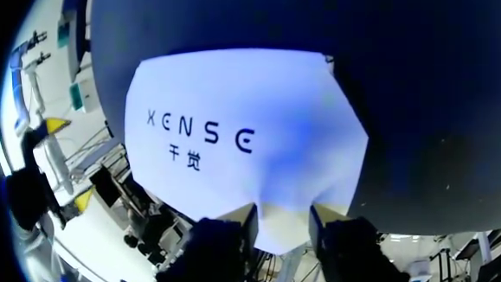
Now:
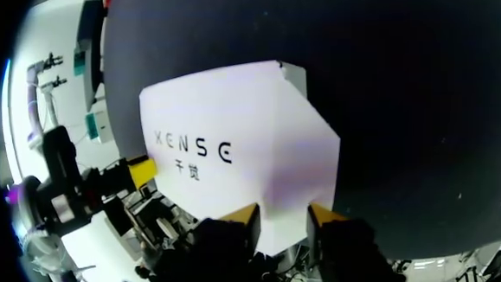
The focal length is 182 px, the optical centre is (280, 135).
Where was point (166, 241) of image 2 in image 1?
[152, 207]
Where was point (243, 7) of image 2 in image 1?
out of view
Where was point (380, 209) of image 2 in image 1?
[380, 194]
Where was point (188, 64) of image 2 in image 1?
[199, 39]
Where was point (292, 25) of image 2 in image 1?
[330, 19]
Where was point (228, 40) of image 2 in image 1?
[253, 19]
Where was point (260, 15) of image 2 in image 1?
out of view
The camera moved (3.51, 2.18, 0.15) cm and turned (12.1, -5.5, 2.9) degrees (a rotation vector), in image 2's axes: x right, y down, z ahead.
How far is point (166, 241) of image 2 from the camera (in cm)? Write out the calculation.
Same point in image 1: (152, 207)
Lens distortion: too large to triangulate
Depth ~ 186.6 cm
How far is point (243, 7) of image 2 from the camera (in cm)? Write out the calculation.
Same point in image 1: out of view, so can't triangulate
Depth ~ 13.2 cm
